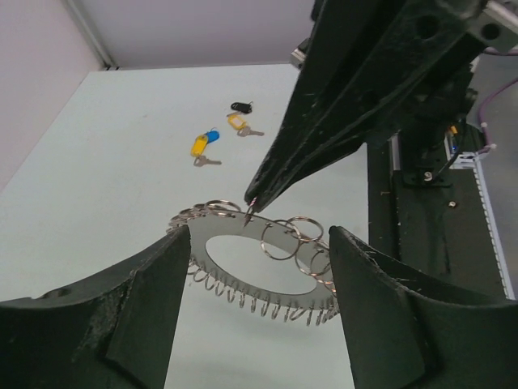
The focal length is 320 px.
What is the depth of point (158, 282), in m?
0.104
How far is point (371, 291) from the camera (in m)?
0.094
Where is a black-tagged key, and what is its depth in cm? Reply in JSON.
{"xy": [241, 107], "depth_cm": 65.9}
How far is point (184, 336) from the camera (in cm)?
41.9
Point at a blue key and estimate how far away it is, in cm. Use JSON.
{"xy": [213, 135], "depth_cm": 62.0}
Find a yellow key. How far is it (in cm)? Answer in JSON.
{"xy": [198, 146], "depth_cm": 60.8}
